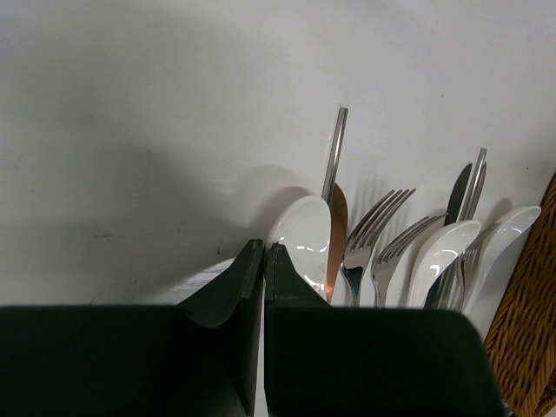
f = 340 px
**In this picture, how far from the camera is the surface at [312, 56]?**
roughly 5.6 inches

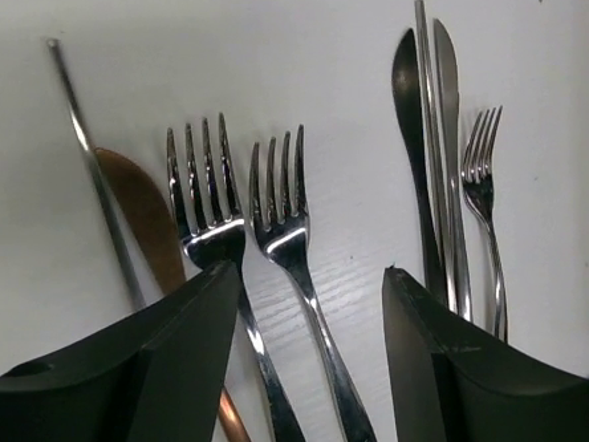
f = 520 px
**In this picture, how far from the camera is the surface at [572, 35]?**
roughly 11.6 inches

